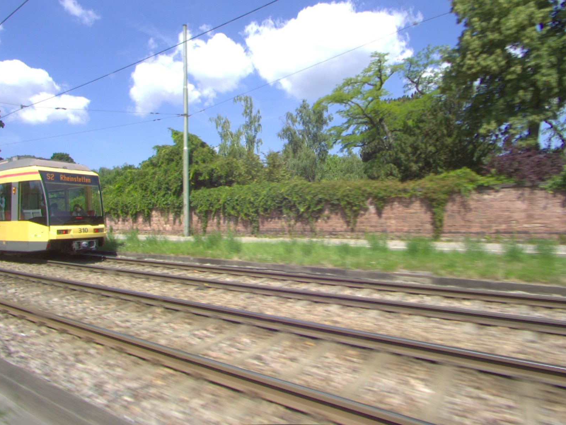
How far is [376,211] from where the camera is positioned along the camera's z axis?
15120 millimetres

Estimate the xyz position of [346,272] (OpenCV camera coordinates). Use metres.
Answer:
(1.47, 1.34, 8.08)

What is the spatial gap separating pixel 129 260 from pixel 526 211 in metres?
14.0

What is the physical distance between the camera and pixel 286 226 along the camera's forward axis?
17408 mm

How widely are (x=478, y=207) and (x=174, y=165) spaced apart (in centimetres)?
1635

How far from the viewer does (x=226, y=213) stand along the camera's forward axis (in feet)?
62.3

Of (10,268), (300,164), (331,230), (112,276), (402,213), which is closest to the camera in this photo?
(112,276)

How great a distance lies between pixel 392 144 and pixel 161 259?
19.1 metres

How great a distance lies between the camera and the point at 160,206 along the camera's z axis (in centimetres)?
2161

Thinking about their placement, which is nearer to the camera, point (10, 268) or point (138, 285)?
point (138, 285)

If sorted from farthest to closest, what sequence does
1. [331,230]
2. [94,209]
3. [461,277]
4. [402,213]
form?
[331,230] > [402,213] > [94,209] > [461,277]

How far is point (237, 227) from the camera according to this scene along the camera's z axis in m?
18.9

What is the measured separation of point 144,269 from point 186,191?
10333 mm

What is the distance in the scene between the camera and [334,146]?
92.7ft

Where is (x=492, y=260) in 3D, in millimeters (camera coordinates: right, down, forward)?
(4937, 1094, 8147)

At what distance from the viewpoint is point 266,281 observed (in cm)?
812

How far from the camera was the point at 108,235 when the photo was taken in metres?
12.1

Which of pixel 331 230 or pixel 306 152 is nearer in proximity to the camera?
pixel 331 230

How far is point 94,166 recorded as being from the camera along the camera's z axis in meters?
12.9

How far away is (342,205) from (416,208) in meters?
3.12

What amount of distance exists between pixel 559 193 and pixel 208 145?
1836 centimetres

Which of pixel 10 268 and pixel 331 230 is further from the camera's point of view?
pixel 331 230

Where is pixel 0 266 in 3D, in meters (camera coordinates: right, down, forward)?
(-9.00, 1.63, 11.06)
